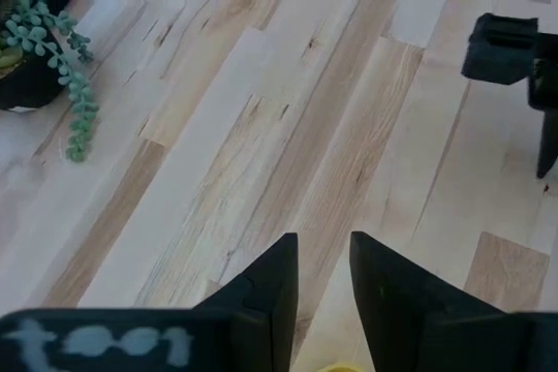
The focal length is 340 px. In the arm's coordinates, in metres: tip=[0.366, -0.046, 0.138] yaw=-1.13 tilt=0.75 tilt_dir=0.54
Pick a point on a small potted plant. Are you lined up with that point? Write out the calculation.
Small potted plant: at (20, 71)
Where the gripper would land, going straight down: (330, 292)
Offset right in the image ~ -0.263 m
Offset up in the image ~ 0.181 m
Image right, in the arm's axes = (cos(yaw), sin(yaw)) = (cos(-1.13), sin(-1.13)) = (0.427, -0.904)
Image up, in the arm's axes = (-sin(yaw), cos(yaw)) = (0.904, 0.427)
Move = offset right * image right + offset up * image up = -0.263 * (0.427, -0.904) + 0.181 * (0.904, 0.427) = (0.051, 0.315) m
New position = tip + move = (0.366, -0.046) + (0.051, 0.315) = (0.417, 0.269) m
Length of the move = sqrt(0.051**2 + 0.315**2) = 0.319 m
Lined up (within 0.02 m)? 0.319 >= 0.02, so no
